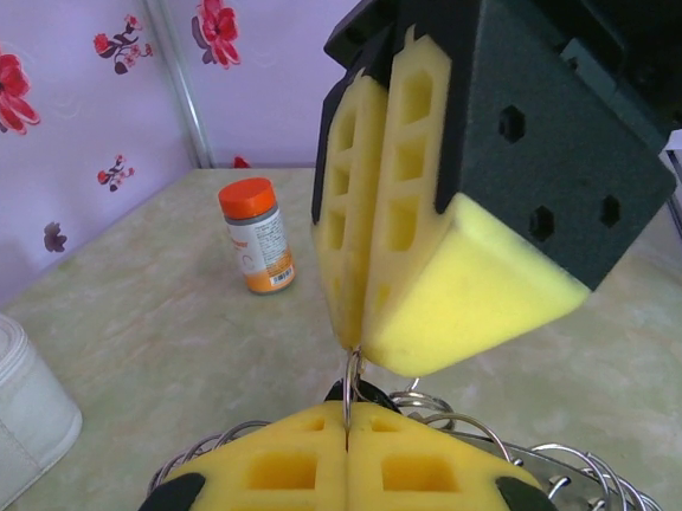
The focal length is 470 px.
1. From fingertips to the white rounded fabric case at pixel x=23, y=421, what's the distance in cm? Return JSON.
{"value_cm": 31.9}
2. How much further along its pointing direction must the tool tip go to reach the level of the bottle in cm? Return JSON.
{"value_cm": 32.2}
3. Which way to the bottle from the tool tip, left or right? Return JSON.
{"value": "left"}
